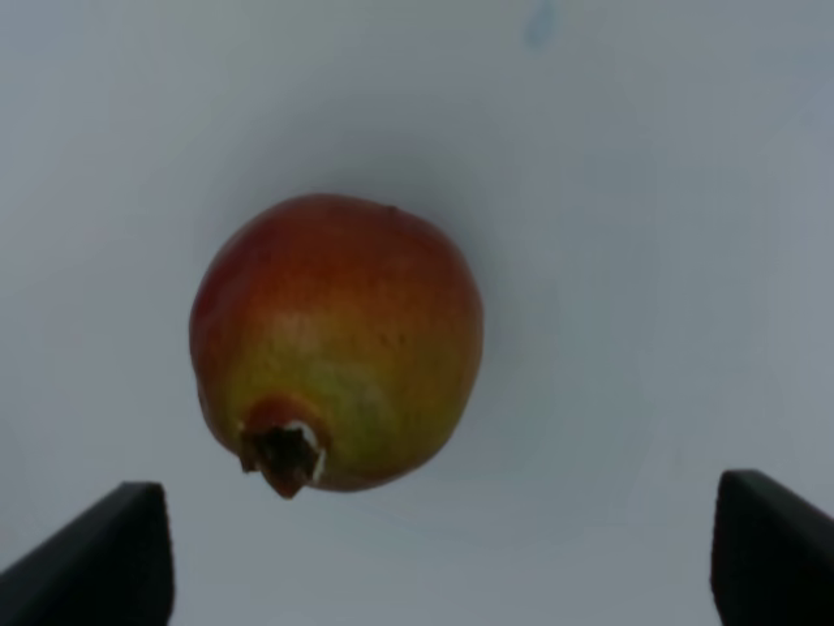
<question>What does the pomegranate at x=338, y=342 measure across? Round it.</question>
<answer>7 cm</answer>
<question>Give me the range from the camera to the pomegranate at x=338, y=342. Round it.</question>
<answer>18 cm</answer>
